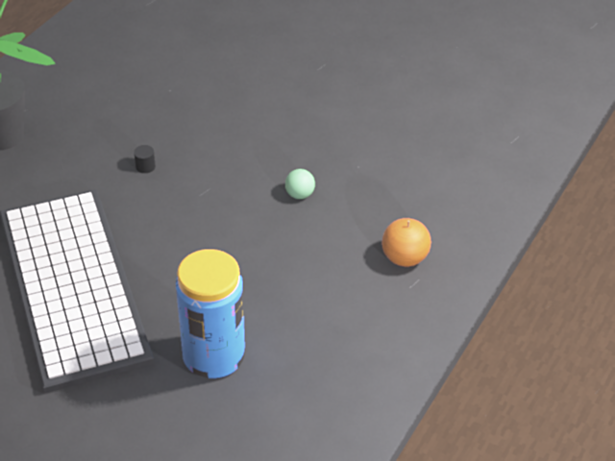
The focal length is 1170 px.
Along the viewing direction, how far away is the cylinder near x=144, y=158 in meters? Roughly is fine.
1.6

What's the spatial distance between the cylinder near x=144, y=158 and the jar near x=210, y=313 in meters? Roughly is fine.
0.4

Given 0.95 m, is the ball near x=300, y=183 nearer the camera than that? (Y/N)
N

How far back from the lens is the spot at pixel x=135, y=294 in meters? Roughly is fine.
1.4

